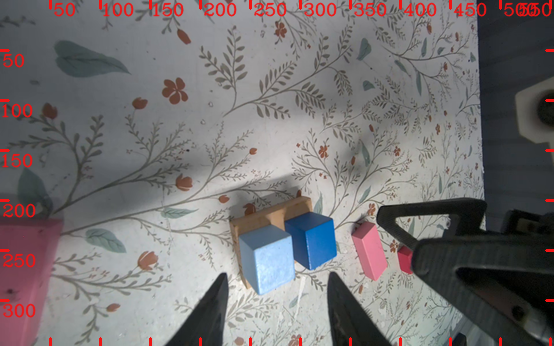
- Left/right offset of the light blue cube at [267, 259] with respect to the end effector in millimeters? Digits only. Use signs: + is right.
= -5
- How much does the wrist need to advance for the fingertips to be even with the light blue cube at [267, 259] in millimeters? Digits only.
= 29
